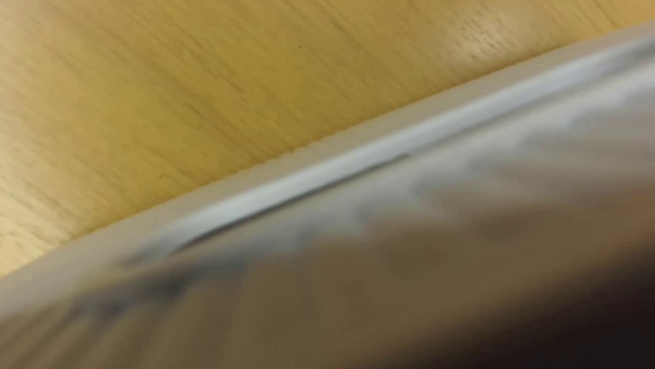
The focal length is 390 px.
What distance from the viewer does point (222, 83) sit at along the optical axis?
16.1cm

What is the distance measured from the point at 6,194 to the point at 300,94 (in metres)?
0.125

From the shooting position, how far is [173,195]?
0.165 m

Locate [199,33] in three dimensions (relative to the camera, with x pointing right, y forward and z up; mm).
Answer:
(-51, 156, 61)

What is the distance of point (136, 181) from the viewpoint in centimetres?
16.2

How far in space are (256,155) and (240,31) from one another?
51 mm

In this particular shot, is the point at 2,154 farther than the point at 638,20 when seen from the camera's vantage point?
No

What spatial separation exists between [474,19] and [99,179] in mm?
174

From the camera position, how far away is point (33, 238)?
0.525 ft

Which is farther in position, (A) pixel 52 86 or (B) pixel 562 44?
(B) pixel 562 44

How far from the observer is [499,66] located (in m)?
0.177

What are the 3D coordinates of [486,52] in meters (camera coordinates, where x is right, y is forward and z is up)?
(0.072, 0.174, 0.060)

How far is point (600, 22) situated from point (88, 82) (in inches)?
8.91

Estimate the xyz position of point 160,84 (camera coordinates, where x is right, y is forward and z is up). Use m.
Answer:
(-0.067, 0.157, 0.040)

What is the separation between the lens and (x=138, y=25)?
0.152 m

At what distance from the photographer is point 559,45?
17.9 cm

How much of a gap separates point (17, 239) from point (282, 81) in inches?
4.98

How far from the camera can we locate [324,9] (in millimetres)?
161

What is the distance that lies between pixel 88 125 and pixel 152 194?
0.036m

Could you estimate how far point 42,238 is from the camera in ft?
0.527
